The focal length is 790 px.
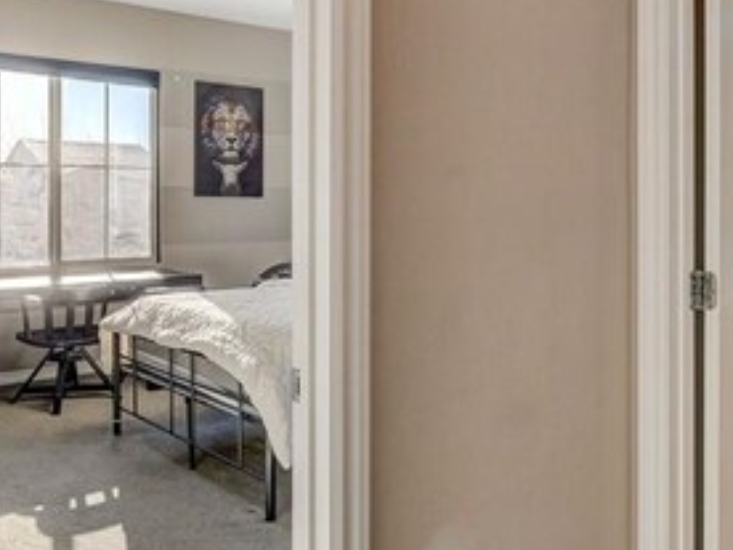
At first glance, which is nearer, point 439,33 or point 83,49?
point 439,33

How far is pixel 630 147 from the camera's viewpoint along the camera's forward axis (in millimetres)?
1931

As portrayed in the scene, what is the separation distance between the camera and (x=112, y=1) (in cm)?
588

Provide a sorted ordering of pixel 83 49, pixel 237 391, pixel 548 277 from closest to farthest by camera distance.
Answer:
pixel 548 277 < pixel 237 391 < pixel 83 49

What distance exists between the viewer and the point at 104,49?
5.89 meters

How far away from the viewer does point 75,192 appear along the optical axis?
5.89m

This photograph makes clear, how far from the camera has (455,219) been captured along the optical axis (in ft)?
5.19

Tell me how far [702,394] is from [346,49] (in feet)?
4.09

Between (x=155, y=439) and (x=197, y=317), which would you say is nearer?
(x=197, y=317)

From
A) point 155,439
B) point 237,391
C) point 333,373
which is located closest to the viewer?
point 333,373

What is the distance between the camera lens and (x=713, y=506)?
1962mm

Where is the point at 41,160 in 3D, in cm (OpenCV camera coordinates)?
(-232, -83, 572)

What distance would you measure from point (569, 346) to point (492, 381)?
266mm

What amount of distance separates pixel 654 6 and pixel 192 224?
5.13 meters

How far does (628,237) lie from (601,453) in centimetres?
53

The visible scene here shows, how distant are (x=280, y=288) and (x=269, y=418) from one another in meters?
1.69

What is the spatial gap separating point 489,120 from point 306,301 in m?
0.55

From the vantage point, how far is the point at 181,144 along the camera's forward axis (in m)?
6.39

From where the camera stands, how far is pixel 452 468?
1.62 metres

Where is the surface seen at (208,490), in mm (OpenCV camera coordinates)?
(-697, 946, 3659)

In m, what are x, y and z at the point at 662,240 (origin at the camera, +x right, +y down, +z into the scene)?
(0.72, -0.09, 1.89)

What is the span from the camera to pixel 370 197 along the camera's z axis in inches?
56.3

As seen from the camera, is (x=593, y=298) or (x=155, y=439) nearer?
(x=593, y=298)
